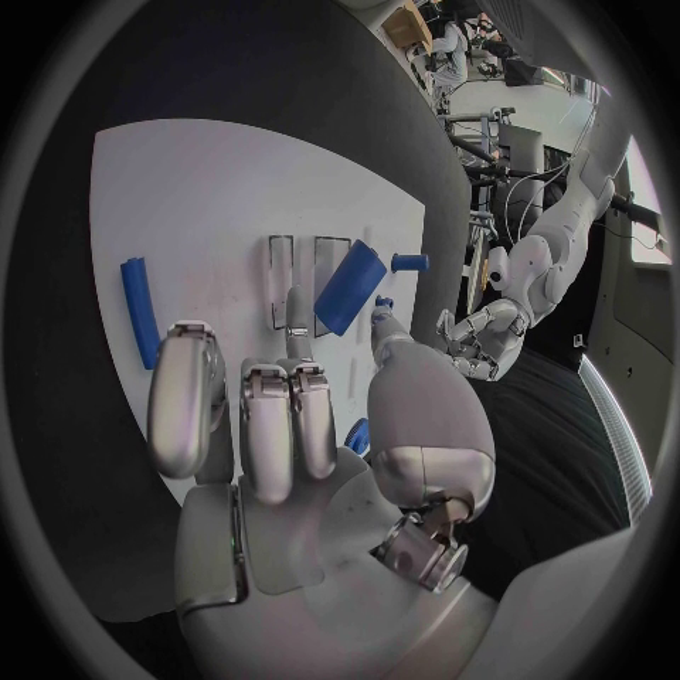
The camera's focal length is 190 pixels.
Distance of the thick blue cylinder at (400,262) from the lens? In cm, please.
21.9
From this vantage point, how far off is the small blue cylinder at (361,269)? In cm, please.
13.4
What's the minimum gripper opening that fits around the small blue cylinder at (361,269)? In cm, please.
2.9
